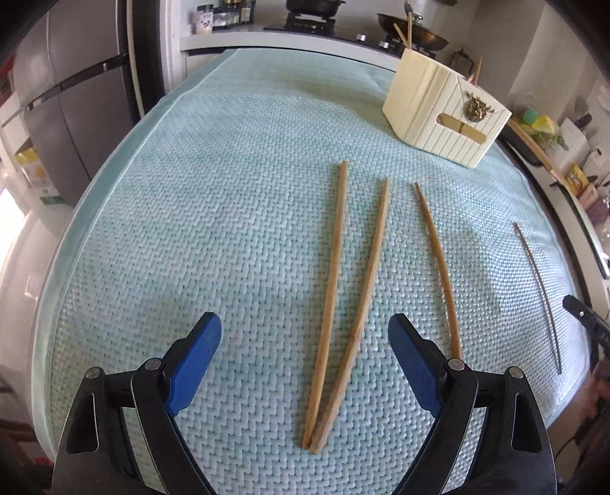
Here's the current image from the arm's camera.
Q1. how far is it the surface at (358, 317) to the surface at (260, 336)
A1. 6.2 centimetres.

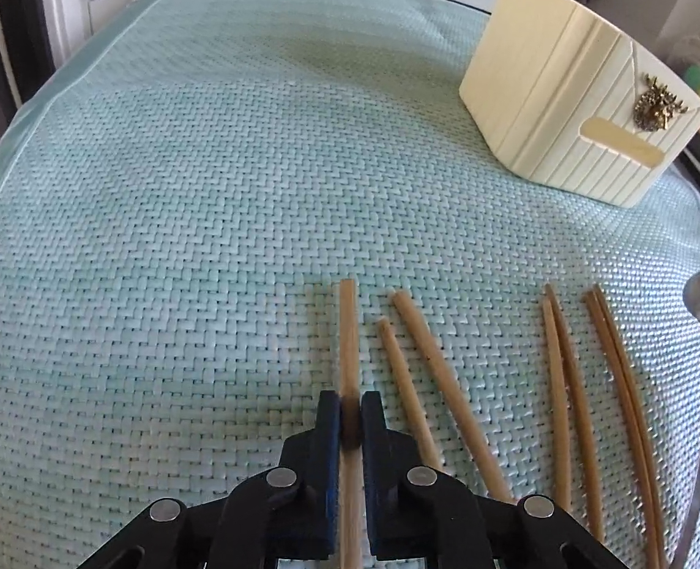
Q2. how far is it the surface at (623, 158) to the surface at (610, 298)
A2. 10.9 centimetres.

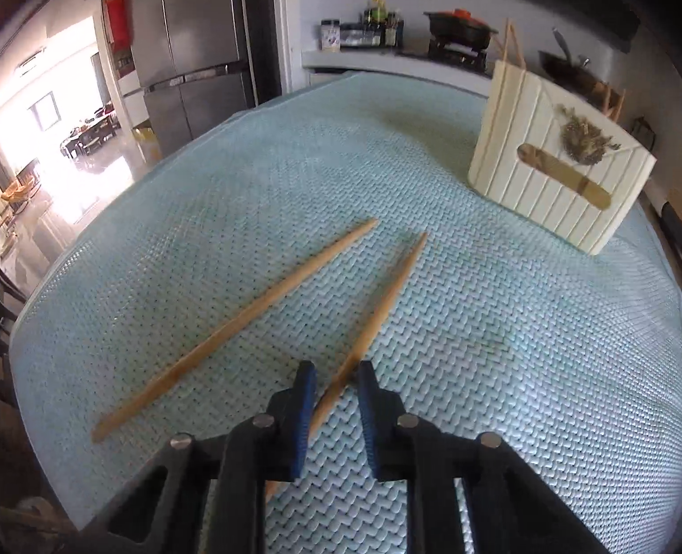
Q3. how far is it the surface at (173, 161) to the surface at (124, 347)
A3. 25.6 centimetres.

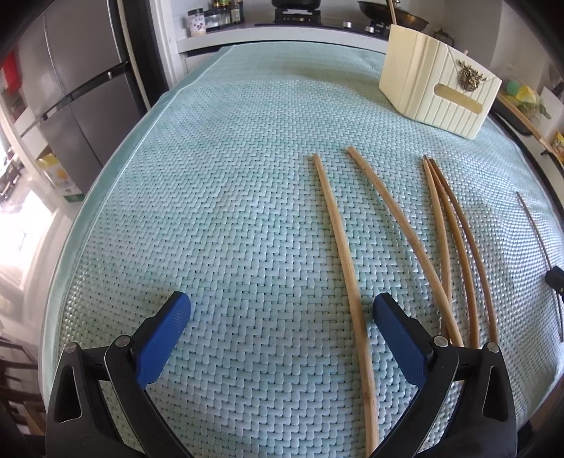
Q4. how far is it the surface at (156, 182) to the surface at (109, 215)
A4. 5.3 centimetres.

